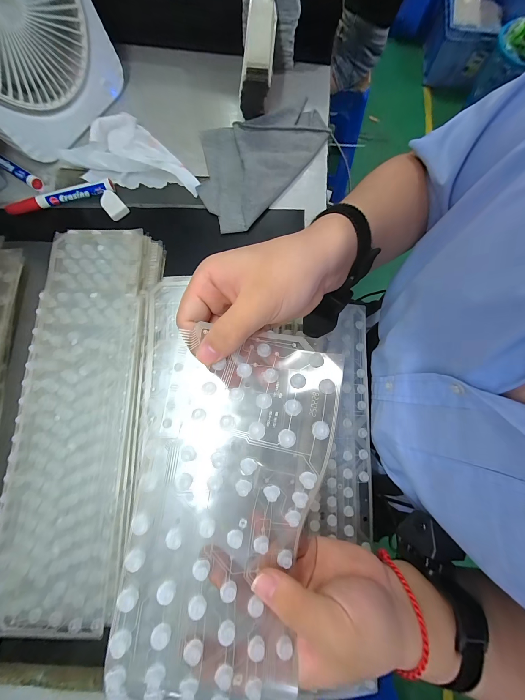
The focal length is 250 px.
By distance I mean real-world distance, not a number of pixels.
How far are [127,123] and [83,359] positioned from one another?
33.4cm

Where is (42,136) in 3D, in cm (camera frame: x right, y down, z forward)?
(-29.3, -28.4, 33.8)

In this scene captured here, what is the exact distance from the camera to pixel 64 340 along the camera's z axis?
283mm

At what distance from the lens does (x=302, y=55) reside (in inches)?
15.37

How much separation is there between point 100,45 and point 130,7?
0.10 m

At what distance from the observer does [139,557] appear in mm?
146

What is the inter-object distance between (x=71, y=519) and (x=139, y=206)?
0.39 metres

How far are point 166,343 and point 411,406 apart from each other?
26.5 centimetres

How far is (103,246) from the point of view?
0.995 feet

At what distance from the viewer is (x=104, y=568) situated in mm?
246

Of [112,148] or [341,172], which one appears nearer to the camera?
[112,148]

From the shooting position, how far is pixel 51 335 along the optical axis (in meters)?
0.28

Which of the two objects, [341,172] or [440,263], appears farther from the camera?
[341,172]

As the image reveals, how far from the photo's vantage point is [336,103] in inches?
37.10

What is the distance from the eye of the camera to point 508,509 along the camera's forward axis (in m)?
0.16

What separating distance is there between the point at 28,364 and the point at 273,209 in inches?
13.87

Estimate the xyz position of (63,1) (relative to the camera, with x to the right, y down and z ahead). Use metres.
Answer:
(-0.230, -0.403, 0.293)

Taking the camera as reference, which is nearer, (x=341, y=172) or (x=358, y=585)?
(x=358, y=585)

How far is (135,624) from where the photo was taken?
14.1 centimetres

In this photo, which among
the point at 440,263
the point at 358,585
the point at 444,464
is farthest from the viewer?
the point at 440,263

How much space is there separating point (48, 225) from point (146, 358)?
0.33 meters

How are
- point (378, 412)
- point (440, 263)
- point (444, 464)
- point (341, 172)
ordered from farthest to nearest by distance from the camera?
1. point (341, 172)
2. point (378, 412)
3. point (440, 263)
4. point (444, 464)

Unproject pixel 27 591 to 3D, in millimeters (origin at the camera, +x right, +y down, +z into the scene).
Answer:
(-223, 230, 241)
